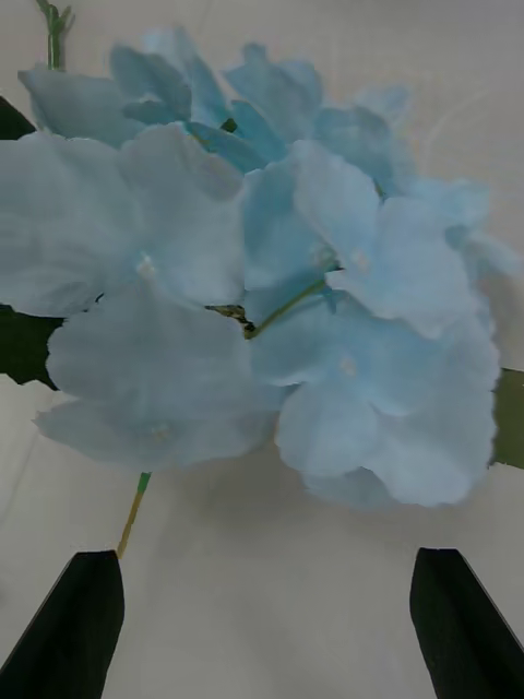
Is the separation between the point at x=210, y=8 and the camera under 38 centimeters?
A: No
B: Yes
B
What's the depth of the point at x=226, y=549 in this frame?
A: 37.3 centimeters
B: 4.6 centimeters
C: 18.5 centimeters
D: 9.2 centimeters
C
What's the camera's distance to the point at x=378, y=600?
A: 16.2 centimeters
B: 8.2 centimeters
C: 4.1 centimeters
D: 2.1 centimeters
A
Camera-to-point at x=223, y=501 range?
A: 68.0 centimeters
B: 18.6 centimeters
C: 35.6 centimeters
B
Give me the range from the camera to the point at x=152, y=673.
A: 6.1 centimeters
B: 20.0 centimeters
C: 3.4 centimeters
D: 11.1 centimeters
B
